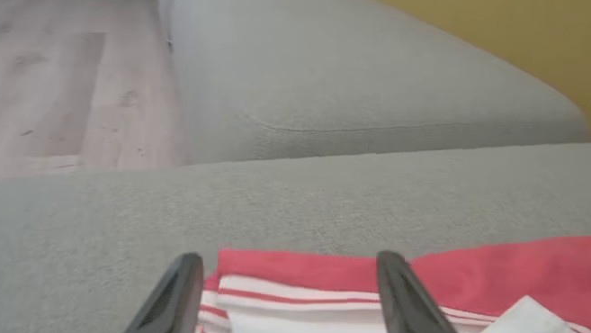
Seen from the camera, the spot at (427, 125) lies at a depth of 57.3 centimeters.
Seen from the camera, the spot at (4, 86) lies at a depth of 142.8 centimeters.
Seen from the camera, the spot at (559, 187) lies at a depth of 35.1 centimeters.
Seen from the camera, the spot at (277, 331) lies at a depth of 18.1 centimeters.
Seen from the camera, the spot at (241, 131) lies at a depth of 54.6 centimeters.
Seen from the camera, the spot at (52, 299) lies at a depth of 20.8 centimeters.
